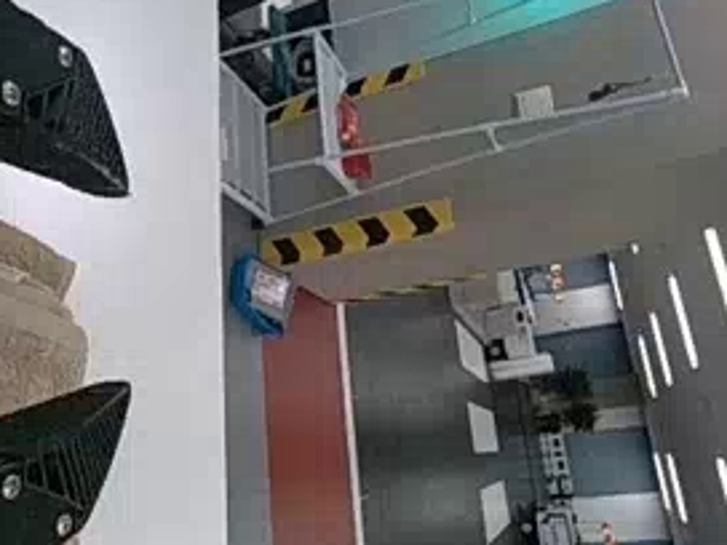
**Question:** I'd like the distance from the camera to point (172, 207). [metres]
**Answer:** around 0.480 m

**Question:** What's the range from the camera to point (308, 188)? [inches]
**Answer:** around 91.5 in

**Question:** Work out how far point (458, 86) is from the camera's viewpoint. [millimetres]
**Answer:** around 2265 mm

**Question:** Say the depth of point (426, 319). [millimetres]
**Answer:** around 5263 mm

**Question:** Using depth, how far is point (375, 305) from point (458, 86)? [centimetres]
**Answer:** around 193.3 cm

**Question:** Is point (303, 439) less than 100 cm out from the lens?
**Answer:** nope

